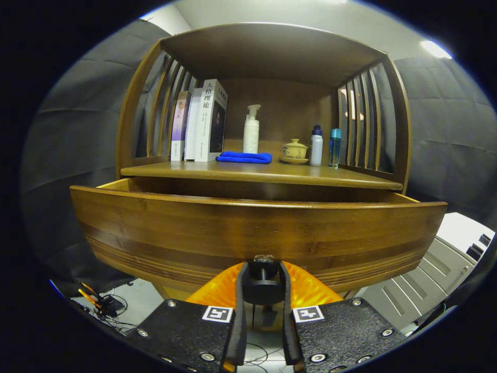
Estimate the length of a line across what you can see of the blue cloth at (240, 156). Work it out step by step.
Real size: about 14.0 cm
Edges: (218, 156), (271, 158)
Size in pixels = sqrt((271 - 218)^2 + (158 - 156)^2) = 53 px
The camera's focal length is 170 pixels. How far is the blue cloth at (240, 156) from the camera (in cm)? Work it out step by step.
Depth = focal length * real size / size in pixels = 170 * 14.0 / 53 = 44.9 cm
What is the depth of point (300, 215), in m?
0.135
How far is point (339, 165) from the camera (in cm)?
53.4
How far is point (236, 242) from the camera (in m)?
0.141
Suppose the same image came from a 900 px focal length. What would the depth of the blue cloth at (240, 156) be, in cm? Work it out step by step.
Depth = focal length * real size / size in pixels = 900 * 14.0 / 53 = 237.7 cm
